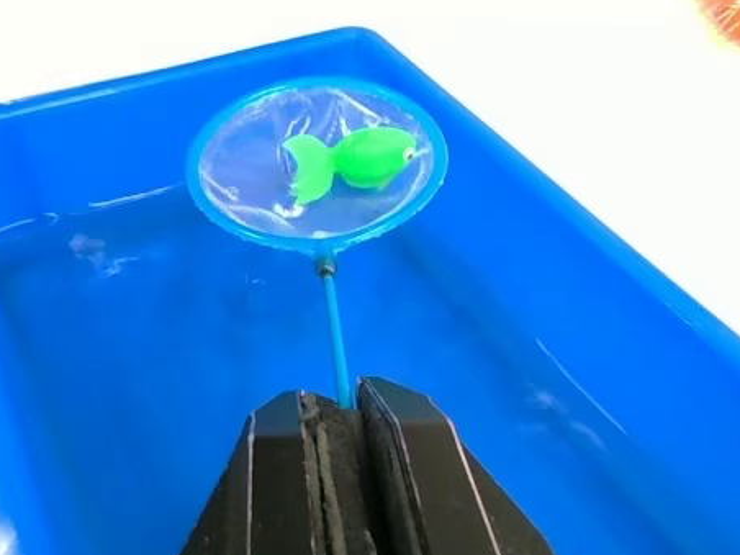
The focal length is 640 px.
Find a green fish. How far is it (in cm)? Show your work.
Position in the image: (369, 156)
Endpoints: (297, 170), (414, 154)
Apparent span = √((414 - 297)² + (170 - 154)²) = 118 px
True span ≈ 3.2 cm
Distance = focal length · true span / apparent span = 640 · 3.2 / 118 = 17.4 cm
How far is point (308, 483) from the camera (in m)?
0.065
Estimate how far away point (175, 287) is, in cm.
23.7
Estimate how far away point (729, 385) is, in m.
0.170
